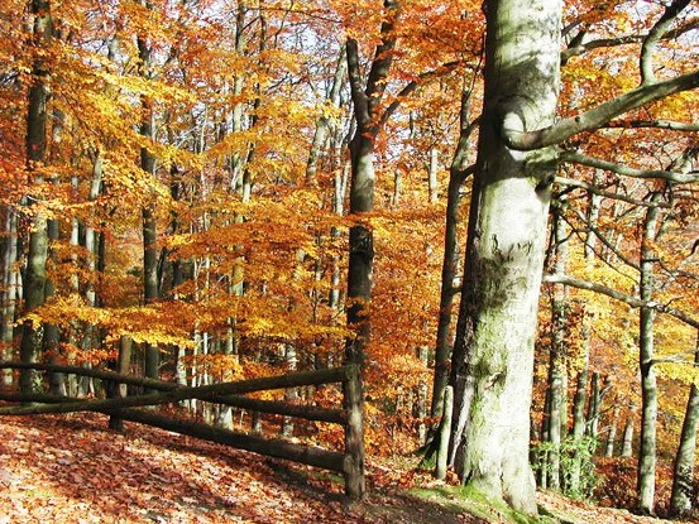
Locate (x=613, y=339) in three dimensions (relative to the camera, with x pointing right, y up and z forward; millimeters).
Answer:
(9237, -2696, 20504)

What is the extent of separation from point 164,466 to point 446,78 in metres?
9.47

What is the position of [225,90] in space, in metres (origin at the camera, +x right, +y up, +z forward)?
(-4.75, 6.60, 22.71)

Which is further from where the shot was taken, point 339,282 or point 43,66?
point 339,282

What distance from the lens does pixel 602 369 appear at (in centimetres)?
2336

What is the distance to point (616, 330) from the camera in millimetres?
17736

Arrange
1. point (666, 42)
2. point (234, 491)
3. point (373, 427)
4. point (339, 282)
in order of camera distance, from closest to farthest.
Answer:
point (234, 491), point (666, 42), point (373, 427), point (339, 282)

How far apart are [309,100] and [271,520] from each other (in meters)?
16.3

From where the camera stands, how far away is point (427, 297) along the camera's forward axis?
16914 millimetres

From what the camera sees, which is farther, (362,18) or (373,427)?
(373,427)

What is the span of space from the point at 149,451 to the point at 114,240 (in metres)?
25.0

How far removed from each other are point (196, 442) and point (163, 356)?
30.0 m

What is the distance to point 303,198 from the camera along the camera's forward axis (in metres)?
18.5

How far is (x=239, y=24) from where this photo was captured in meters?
17.6

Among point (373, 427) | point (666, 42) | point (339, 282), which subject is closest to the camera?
point (666, 42)

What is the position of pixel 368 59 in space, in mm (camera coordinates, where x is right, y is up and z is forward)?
(654, 6945, 20283)

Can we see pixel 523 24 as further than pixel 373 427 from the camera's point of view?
No

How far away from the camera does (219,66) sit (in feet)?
57.6

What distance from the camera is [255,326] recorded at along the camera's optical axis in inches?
436

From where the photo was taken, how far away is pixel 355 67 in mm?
12233

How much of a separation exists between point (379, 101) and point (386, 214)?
7.68 ft

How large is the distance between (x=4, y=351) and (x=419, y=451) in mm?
14853

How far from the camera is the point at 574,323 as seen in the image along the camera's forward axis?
15366 millimetres
